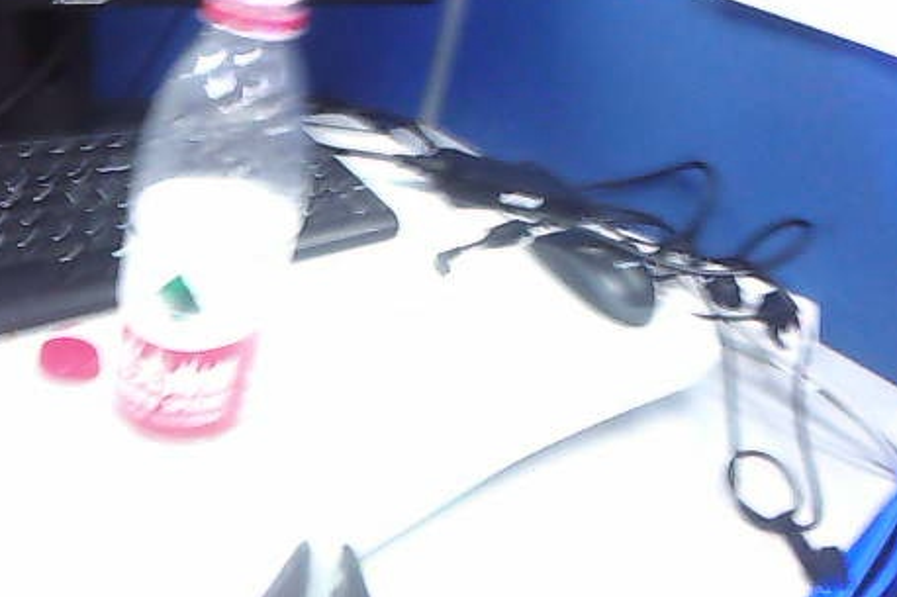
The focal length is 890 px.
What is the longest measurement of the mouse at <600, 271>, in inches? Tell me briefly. A ruler laid along the mouse at <600, 271> would read about 4 in.
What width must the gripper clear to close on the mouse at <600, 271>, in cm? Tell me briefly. Measured across, the mouse at <600, 271> comes to 4 cm.
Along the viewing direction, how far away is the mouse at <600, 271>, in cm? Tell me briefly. The distance from the camera to the mouse at <600, 271> is 60 cm.
